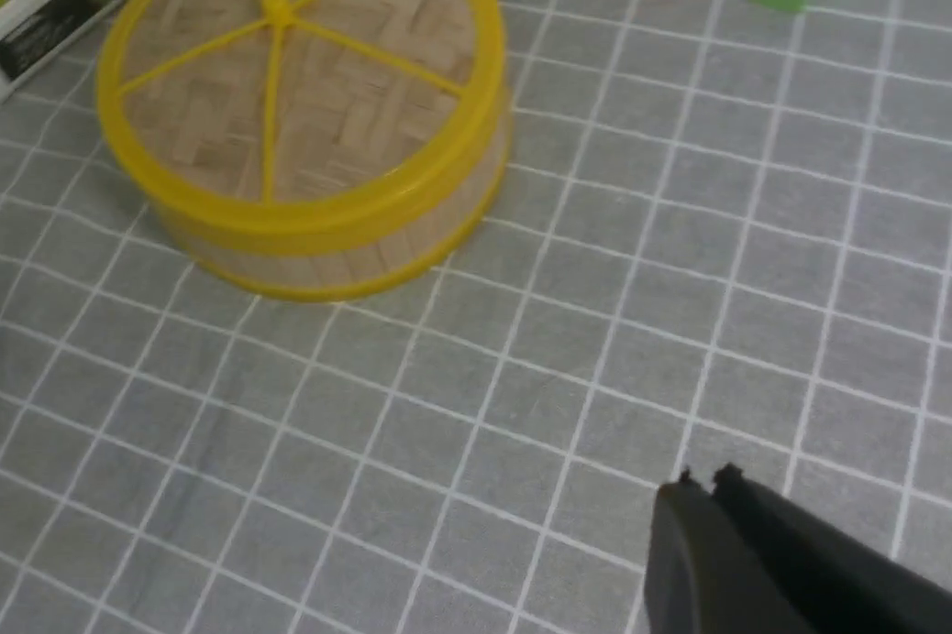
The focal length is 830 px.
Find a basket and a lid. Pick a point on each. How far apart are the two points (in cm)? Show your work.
Basket: pixel (347, 256), depth ~ 43.7 cm
Lid: pixel (292, 100), depth ~ 44.4 cm
Offset across the image ~ 8.9 cm
Depth offset = 44.4 - 43.7 = 0.7 cm
Distance = sqrt(offset across the image**2 + depth offset**2) = sqrt(8.9**2 + 0.7**2) = 8.9 cm
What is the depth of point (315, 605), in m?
0.414
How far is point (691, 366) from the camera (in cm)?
43.1
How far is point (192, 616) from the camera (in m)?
0.423
